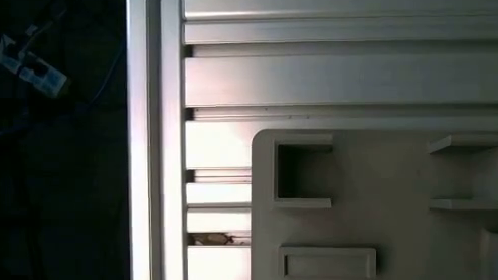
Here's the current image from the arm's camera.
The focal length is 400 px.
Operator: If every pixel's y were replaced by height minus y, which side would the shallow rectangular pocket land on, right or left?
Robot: right
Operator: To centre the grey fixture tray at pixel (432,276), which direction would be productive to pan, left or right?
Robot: right
